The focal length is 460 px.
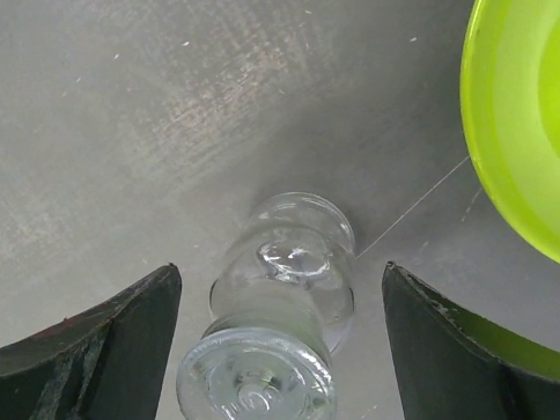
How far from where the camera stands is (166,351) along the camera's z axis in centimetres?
13.0

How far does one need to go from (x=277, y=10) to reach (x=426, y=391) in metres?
0.128

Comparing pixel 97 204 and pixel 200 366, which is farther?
pixel 97 204

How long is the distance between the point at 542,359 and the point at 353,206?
108mm

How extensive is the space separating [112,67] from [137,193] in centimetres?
5.0

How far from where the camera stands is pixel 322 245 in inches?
5.43

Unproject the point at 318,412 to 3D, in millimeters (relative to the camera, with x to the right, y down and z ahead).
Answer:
(9, 47, 104)

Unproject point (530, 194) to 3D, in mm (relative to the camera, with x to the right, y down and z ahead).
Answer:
(87, -5, 155)

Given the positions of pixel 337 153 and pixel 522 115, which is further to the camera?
pixel 337 153

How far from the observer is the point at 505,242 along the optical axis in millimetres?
174

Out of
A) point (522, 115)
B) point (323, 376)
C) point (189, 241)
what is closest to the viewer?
point (323, 376)

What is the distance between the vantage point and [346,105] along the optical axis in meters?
0.165

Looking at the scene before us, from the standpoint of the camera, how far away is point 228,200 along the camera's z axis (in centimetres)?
18.5

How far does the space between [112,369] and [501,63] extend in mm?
141

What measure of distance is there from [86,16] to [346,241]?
12.9cm

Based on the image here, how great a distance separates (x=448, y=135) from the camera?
163 mm

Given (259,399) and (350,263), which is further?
(350,263)

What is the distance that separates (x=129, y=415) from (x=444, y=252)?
0.131m

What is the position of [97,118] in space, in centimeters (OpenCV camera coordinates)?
(-7.2, -3.6, 18.1)

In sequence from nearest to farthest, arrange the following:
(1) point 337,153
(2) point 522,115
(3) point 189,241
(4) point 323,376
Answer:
(4) point 323,376 → (2) point 522,115 → (1) point 337,153 → (3) point 189,241

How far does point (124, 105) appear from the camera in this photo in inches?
7.00

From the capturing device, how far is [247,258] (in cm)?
13.4

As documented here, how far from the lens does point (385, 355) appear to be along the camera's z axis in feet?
0.659
